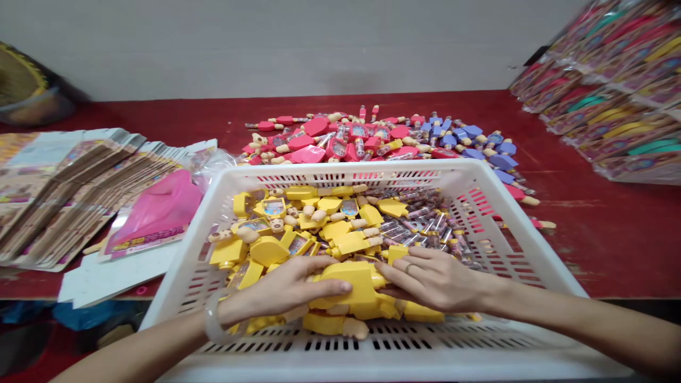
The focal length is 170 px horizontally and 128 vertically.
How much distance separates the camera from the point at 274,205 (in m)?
0.404

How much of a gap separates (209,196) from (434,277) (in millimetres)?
407

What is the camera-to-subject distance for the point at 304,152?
44.0 centimetres

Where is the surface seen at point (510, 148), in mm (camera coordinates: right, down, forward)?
(642, -212, 615)

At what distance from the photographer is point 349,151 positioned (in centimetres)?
44.3

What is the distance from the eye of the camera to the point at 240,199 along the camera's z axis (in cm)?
39.9

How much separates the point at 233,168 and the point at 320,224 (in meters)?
0.266

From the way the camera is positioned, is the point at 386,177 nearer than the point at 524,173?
Yes

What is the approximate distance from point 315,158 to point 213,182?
23.6cm

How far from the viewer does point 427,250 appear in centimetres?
20.9

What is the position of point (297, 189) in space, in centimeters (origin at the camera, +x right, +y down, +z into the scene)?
(-10.0, -0.9, 43.8)

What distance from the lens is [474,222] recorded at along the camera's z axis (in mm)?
402

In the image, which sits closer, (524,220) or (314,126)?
(524,220)

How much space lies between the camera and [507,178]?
0.548 metres

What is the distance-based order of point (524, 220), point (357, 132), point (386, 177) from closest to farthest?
point (524, 220) < point (386, 177) < point (357, 132)

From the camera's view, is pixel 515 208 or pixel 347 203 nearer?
pixel 515 208

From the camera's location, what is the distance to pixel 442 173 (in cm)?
43.0

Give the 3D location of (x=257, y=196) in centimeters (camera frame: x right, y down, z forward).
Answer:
(-21.4, 1.7, 45.8)

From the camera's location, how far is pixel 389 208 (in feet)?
1.499

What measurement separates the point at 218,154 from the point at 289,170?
413mm

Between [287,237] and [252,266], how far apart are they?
8.9cm

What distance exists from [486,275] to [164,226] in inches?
28.37

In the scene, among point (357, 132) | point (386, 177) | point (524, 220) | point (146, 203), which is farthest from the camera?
point (146, 203)
